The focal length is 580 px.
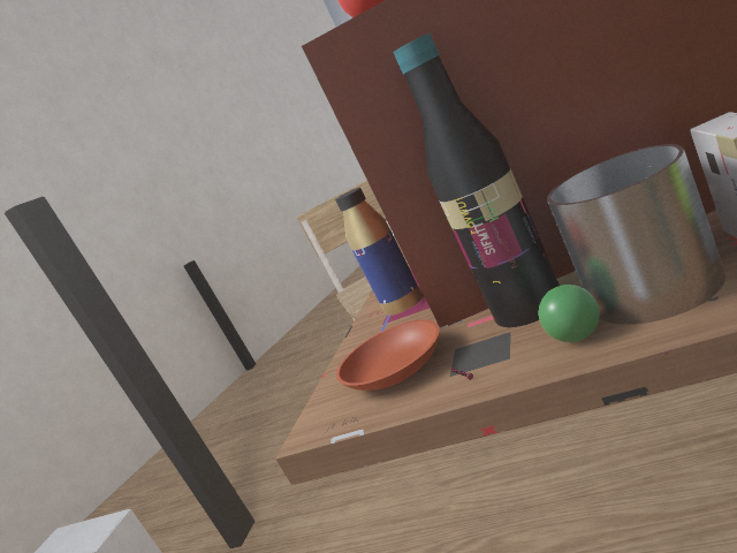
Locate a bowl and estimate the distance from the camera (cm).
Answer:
(389, 356), 51.7 cm

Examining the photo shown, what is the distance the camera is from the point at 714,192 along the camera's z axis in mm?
431

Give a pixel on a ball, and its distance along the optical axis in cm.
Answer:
[569, 313], 38.1 cm

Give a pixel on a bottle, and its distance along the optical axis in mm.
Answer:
(378, 254), 602 mm

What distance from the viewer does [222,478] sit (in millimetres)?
2048

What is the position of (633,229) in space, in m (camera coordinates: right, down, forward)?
(0.165, -0.029, 0.359)

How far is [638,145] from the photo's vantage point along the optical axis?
1.558ft

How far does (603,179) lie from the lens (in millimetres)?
434

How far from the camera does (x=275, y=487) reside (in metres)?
2.27

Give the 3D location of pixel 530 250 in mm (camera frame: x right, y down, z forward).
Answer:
(125, -20, 445)

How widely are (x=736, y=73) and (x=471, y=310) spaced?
0.28m

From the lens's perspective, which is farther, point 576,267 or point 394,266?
point 394,266

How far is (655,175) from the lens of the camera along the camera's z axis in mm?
349

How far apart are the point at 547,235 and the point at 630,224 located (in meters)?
0.14

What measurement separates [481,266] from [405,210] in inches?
3.44

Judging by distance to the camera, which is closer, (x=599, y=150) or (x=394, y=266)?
(x=599, y=150)

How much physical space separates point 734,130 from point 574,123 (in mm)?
122

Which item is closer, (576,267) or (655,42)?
(576,267)

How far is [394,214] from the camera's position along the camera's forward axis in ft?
1.64

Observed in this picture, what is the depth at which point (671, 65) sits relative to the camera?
45.6cm
